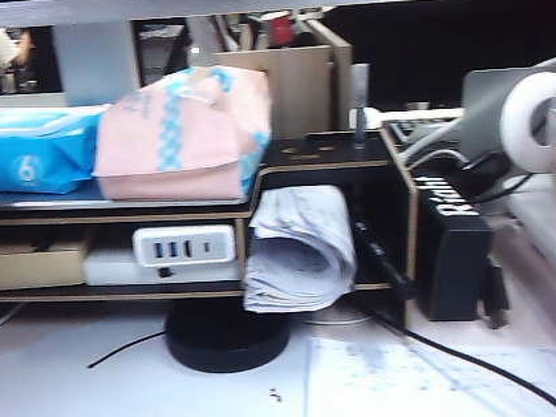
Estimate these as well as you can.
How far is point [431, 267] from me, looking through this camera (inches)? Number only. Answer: 19.0
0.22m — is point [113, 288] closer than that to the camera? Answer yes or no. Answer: no
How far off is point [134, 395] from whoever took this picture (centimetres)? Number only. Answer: 41.9
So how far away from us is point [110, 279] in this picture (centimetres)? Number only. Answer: 48.0
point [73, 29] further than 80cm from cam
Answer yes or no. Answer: no
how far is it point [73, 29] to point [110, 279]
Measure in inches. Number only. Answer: 9.3
